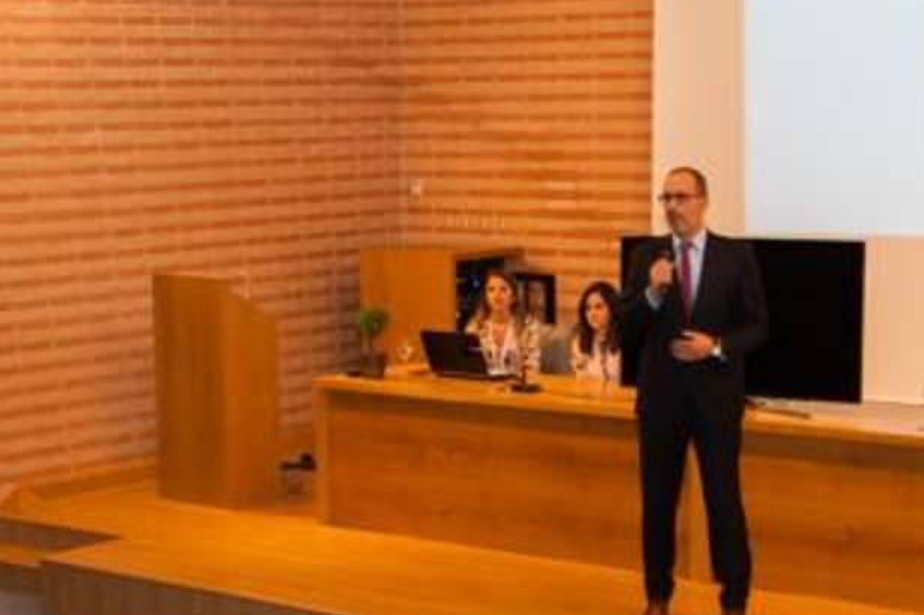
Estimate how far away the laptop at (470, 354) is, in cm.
972.7
